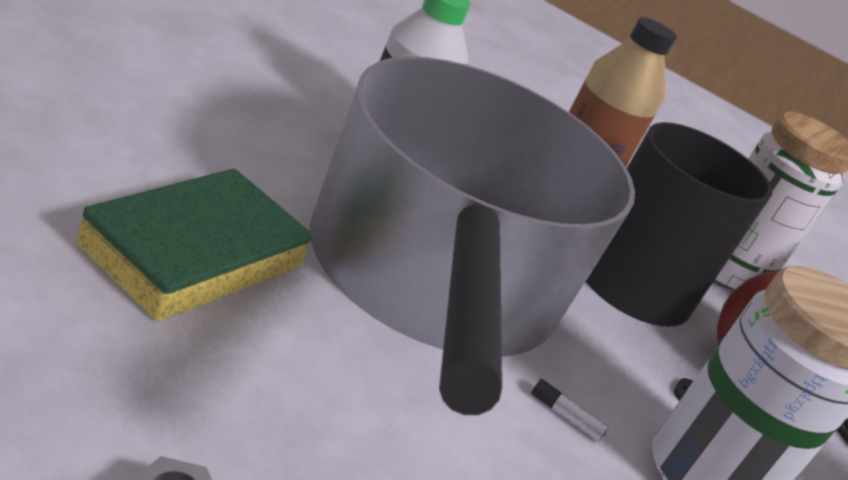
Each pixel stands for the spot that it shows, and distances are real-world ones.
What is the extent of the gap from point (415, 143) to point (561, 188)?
0.099 meters

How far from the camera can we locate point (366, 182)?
0.530m

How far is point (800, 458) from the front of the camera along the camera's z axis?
1.610ft

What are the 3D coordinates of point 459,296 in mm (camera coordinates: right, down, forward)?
(14, 22, 398)

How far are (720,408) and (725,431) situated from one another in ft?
0.037

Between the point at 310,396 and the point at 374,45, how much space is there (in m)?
0.441

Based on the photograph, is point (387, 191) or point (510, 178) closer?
point (387, 191)

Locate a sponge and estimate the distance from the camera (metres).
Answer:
(192, 241), 0.506 metres

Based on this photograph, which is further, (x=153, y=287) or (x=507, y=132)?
(x=507, y=132)

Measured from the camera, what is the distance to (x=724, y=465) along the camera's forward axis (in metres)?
0.497

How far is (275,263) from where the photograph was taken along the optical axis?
0.536 metres

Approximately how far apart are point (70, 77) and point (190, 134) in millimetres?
84

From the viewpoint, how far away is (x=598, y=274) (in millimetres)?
657

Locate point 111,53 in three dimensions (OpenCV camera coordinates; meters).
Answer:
(-0.211, -0.126, 0.676)

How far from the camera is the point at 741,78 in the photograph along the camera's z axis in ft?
12.487

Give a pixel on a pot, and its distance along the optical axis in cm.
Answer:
[417, 216], 51.3 cm

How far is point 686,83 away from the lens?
1.084m

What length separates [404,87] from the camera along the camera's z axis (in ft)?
2.044
